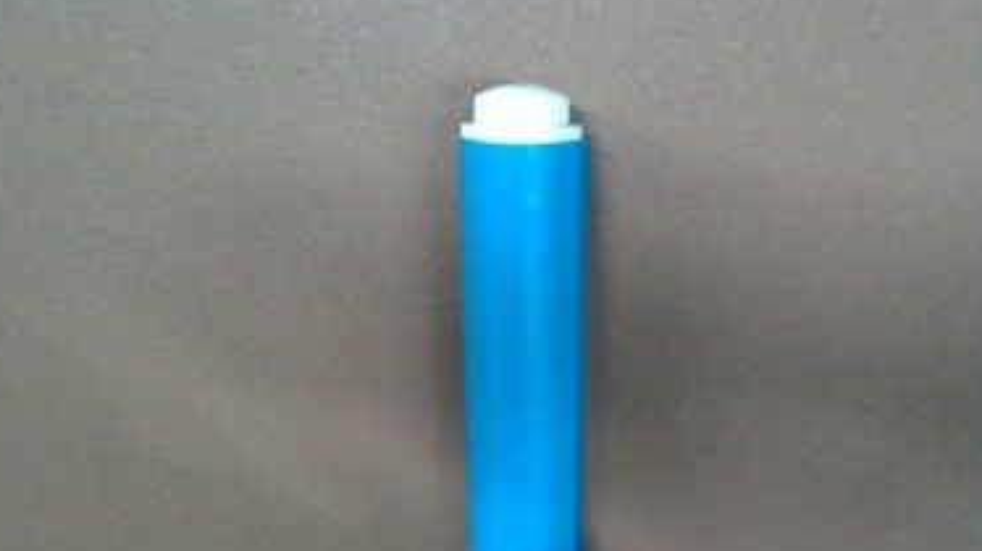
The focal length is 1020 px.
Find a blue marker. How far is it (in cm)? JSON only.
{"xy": [523, 145], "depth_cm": 11.9}
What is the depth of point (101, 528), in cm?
15.0
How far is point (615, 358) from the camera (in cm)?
14.0
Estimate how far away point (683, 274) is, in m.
0.136
